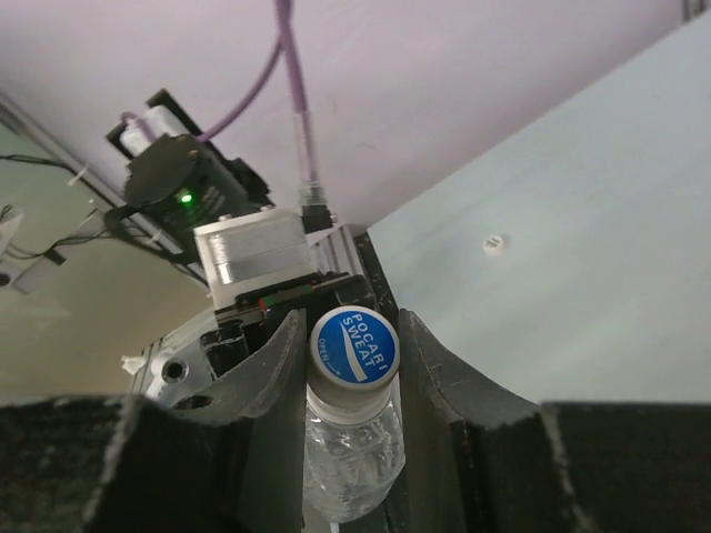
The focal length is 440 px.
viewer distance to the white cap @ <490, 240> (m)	0.641
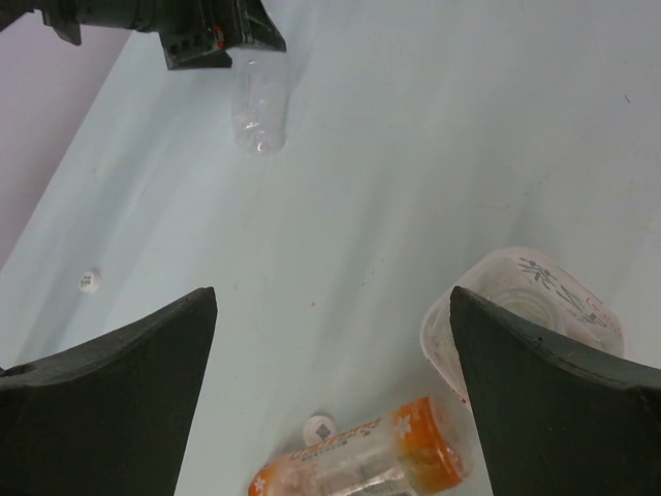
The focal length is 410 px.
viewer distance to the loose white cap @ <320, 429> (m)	0.377
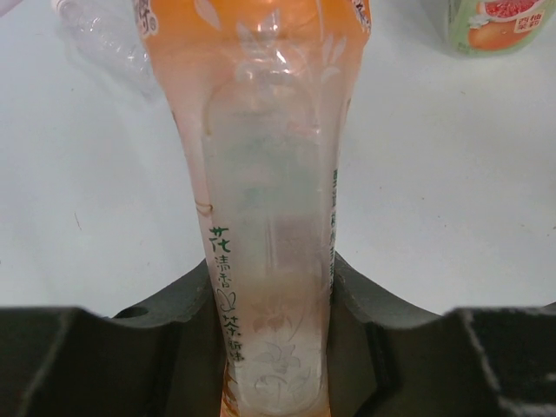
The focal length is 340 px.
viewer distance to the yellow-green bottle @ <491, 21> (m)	0.289
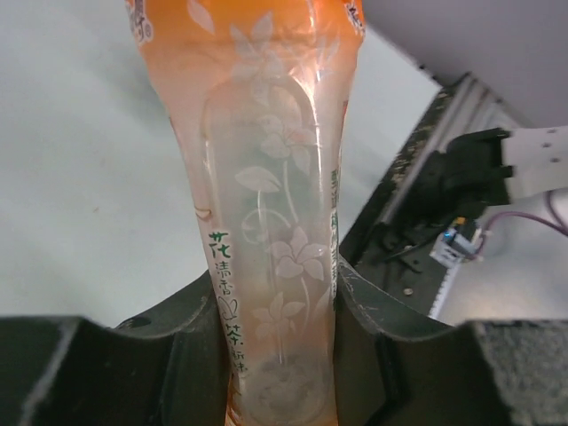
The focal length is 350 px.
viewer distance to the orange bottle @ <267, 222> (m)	0.084
